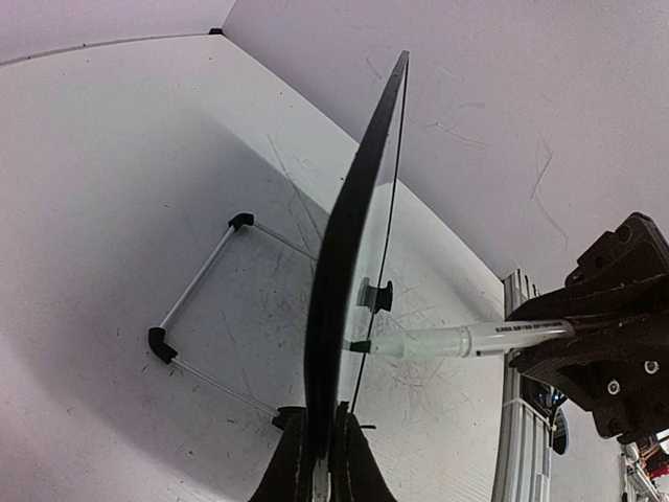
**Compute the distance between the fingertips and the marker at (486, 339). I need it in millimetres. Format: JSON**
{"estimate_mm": 52}

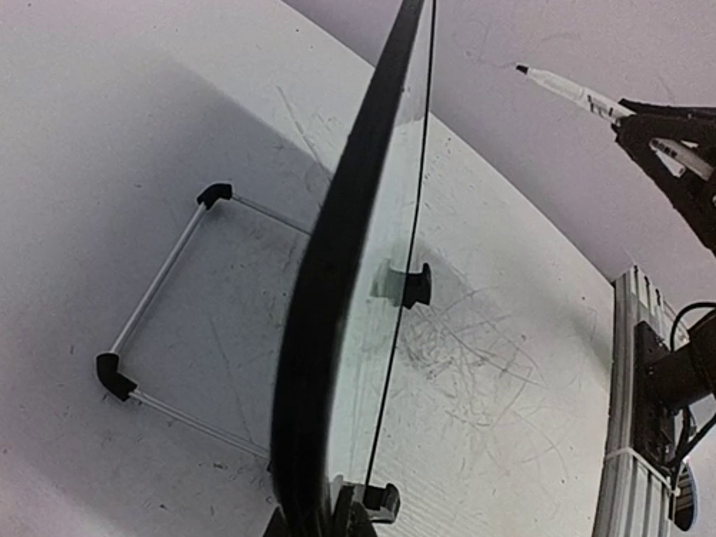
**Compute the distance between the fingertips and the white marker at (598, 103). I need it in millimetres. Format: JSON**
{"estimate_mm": 217}

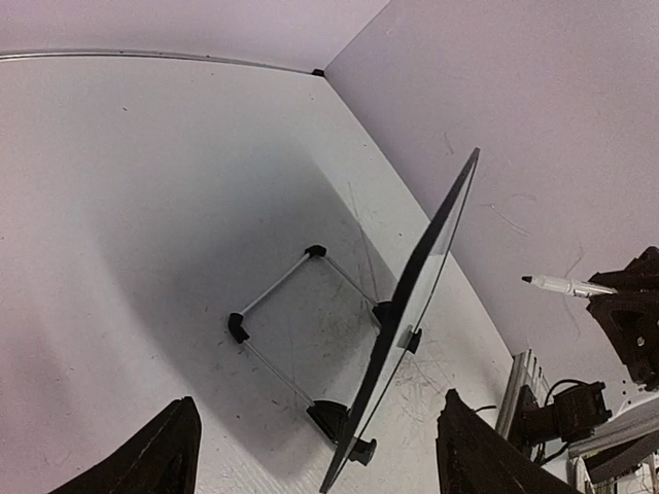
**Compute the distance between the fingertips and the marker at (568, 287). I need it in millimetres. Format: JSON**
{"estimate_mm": 164}

